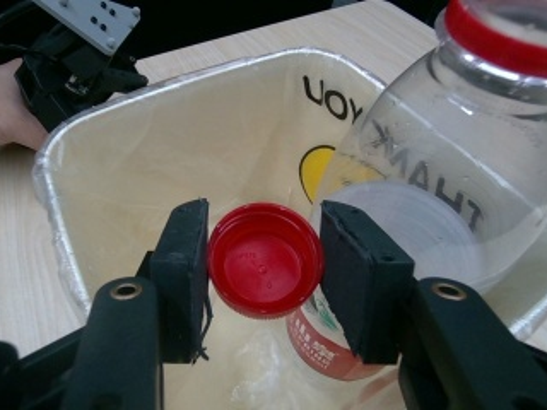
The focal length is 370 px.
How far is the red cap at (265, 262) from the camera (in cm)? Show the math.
Actual size ≈ 2.9 cm
Endpoints: (265, 204), (265, 318)
Apparent size = 318 - 204 = 114 px
Depth = focal length × actual size / apparent size = 370 × 2.9 / 114 = 9.4 cm
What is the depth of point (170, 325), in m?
0.076
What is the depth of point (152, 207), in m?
0.221
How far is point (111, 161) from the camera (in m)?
0.182
